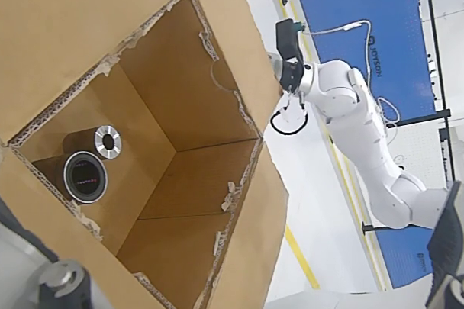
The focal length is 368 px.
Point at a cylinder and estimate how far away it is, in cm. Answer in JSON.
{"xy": [85, 176], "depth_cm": 36.4}
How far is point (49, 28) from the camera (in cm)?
22.1
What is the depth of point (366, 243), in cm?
402.6
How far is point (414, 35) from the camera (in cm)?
282.9
